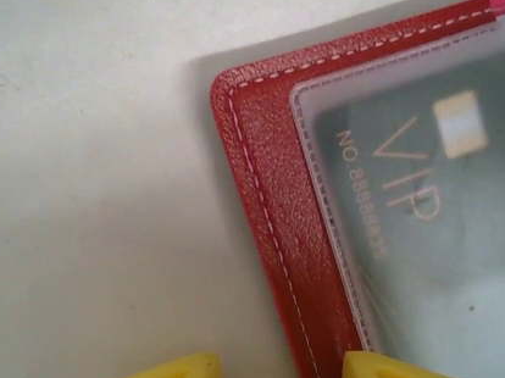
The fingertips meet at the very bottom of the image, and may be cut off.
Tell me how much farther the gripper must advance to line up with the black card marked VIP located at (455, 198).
17 mm
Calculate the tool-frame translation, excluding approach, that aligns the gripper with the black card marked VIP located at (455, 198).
right 35 mm, up 30 mm
